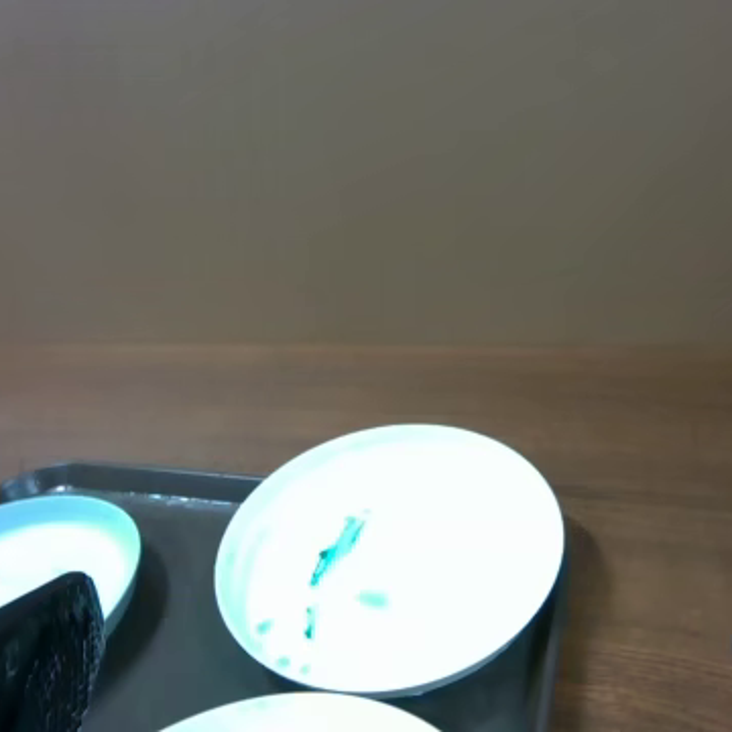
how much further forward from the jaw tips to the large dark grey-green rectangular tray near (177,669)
Around 15.7 cm to go.
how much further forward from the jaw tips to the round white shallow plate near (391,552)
Around 21.7 cm to go.
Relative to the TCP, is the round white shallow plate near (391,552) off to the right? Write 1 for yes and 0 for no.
0
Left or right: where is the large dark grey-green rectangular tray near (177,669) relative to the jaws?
I'd say left.
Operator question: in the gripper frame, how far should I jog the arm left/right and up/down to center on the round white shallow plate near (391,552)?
To line the gripper up with the round white shallow plate near (391,552) in its own frame, it should move 1.7 cm left and 17.5 cm down.
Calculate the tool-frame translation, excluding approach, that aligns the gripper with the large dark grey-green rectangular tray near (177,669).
The gripper should go 11.9 cm left and 19.9 cm down.
